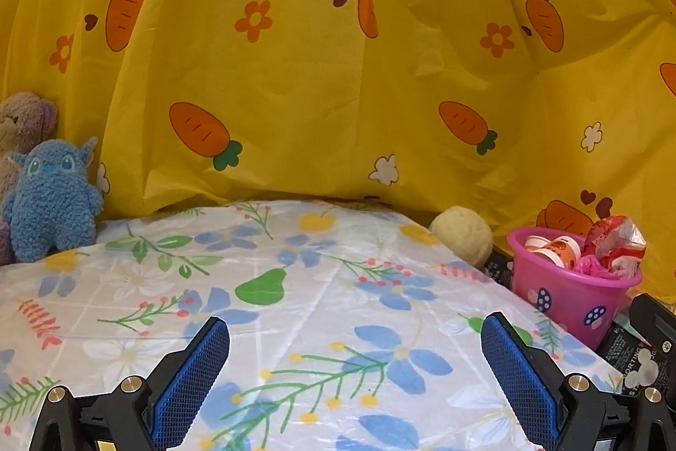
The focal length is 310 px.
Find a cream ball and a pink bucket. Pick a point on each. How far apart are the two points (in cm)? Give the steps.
Cream ball: pixel (462, 231), depth ≈ 58.6 cm
Pink bucket: pixel (564, 296), depth ≈ 33.1 cm
Difference in the image plane ≈ 10.4 cm
Depth difference = 58.6 - 33.1 = 25.5 cm
Straight-line distance = √(difference in the image plane² + depth difference²) = √(10.4² + 25.5²) = 27.5 cm
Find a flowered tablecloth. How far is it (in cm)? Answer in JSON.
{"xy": [308, 317], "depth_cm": 32.1}
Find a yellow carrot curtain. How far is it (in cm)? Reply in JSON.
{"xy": [359, 86], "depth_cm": 47.0}
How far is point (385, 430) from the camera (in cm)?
20.1
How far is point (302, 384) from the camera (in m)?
0.234
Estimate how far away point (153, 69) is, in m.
0.361
